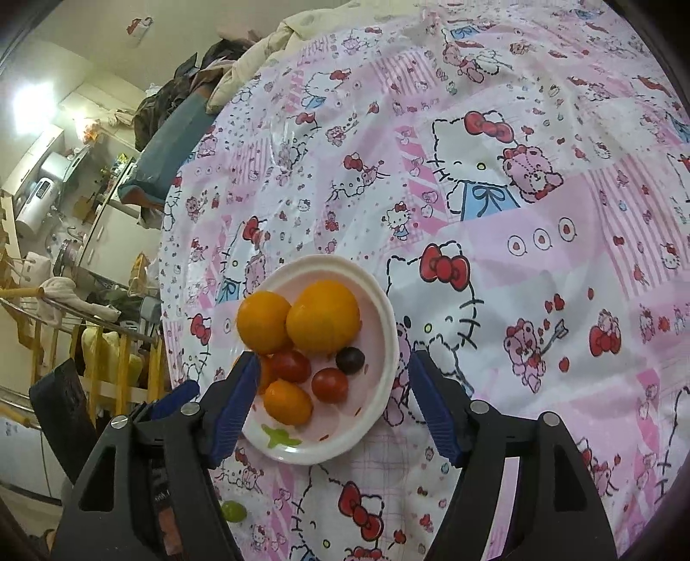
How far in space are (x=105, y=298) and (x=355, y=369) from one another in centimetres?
238.5

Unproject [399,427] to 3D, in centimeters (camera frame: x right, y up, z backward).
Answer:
(4.9, -10.4, -17.5)

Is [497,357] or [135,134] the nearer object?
[497,357]

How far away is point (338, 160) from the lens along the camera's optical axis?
29.8 cm

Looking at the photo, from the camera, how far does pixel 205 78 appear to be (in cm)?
58.9

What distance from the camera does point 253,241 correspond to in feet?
1.139

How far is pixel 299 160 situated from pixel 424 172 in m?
0.198

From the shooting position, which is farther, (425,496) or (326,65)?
(326,65)

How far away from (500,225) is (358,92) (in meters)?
0.290

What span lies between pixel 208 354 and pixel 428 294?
28.6 cm

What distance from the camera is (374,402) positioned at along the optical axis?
0.178 m

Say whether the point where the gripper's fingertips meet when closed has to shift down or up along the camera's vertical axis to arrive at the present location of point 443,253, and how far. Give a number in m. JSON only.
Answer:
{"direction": "up", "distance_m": 0.062}

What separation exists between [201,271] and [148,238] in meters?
2.407

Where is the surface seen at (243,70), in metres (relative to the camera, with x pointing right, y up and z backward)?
(-0.280, 0.674, -0.585)

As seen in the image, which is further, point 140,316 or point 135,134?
point 140,316

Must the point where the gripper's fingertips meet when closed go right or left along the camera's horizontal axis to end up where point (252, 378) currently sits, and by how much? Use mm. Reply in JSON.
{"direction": "left", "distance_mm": 36}

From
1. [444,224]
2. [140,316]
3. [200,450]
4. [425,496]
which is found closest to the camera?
[200,450]

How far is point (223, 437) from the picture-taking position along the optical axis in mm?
71

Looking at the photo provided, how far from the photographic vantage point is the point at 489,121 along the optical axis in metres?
0.190

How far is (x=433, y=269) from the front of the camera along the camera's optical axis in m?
0.191

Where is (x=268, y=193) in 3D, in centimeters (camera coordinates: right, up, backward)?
(-9.8, 14.0, -37.5)

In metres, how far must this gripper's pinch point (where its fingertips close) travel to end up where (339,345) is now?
0.080

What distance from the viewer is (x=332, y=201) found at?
0.921 ft

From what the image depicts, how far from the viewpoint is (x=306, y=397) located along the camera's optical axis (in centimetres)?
21.5

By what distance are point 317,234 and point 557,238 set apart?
0.228 m

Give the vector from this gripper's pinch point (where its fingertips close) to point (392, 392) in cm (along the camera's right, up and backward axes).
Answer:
(4.3, -4.4, -5.9)

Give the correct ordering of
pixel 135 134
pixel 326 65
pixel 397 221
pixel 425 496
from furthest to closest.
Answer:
pixel 135 134 > pixel 326 65 > pixel 397 221 > pixel 425 496
